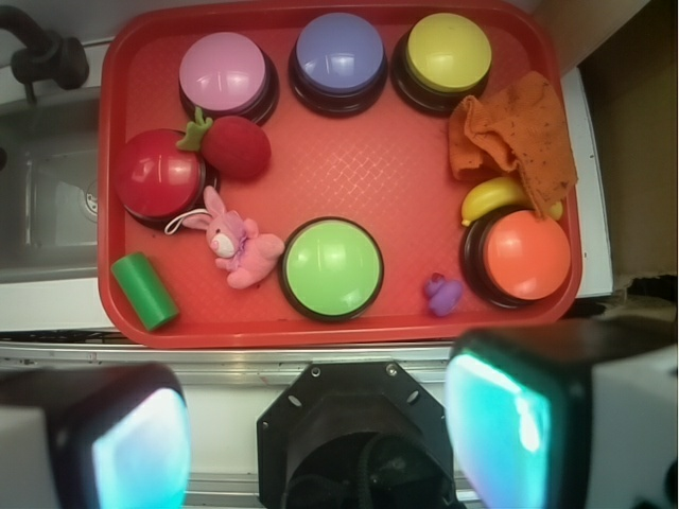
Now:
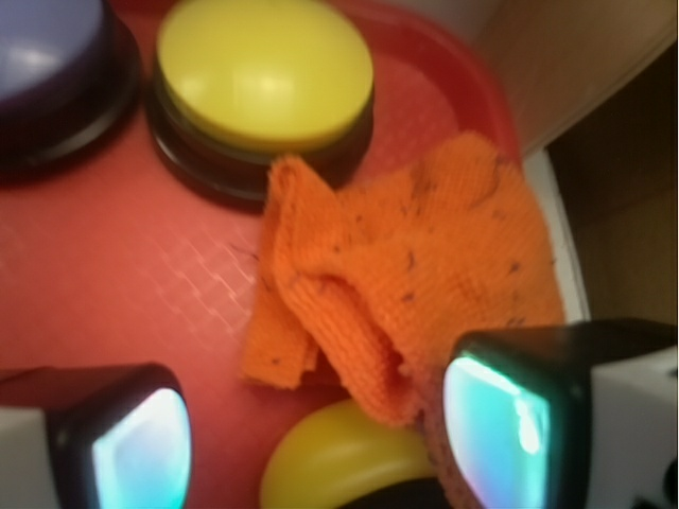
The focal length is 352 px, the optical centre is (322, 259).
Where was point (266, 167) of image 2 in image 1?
[454, 98]
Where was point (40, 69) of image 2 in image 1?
[370, 70]
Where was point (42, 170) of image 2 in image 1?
[358, 109]
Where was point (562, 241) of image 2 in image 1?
[585, 115]
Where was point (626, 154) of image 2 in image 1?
[617, 68]
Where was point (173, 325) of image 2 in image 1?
[420, 162]
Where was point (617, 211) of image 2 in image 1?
[613, 97]
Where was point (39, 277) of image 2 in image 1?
[370, 149]
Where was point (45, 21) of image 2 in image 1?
[365, 49]
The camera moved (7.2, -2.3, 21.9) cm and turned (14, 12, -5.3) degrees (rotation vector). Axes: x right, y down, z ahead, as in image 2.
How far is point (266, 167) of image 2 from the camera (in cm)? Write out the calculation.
In image 1: (454, 98)
Lens distortion: small
Corrected for the turn = (454, 98) rotated by (-14, -12, 5.3) degrees = (377, 207)
Parallax in x = 377 - 266 = 111 px
Pixels from centre = 377 - 322 = 55 px
Depth = (focal length * move right - pixels from centre * move ahead) / parallax = (352 * 7.2 - 55 * 21.9) / 111 = (2534.4 - 1204.5) / 111 = 1329.9 / 111 = 12.0 cm
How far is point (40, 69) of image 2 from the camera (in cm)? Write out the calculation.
In image 1: (370, 70)
Lens distortion: too large to triangulate
Estimated depth ~ 9.4 cm
